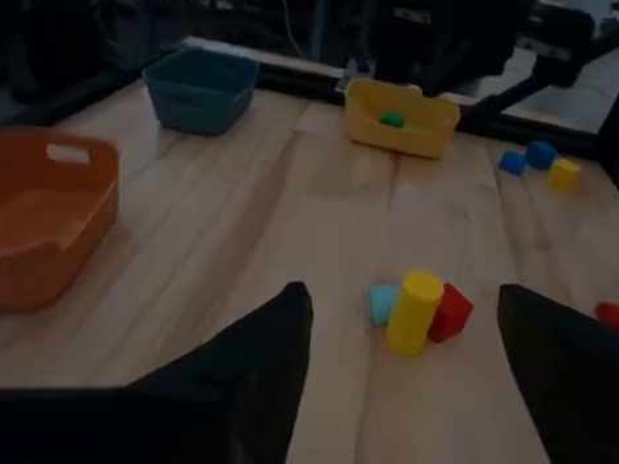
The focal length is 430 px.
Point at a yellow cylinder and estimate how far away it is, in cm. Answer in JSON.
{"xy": [420, 294], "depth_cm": 27.7}
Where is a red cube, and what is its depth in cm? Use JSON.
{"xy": [455, 307], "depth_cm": 31.6}
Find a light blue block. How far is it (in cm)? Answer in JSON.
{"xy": [383, 295], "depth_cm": 32.9}
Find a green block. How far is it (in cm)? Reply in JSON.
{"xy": [391, 117], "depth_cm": 58.7}
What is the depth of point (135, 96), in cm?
56.2
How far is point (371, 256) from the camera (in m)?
0.392
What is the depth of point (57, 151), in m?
0.360
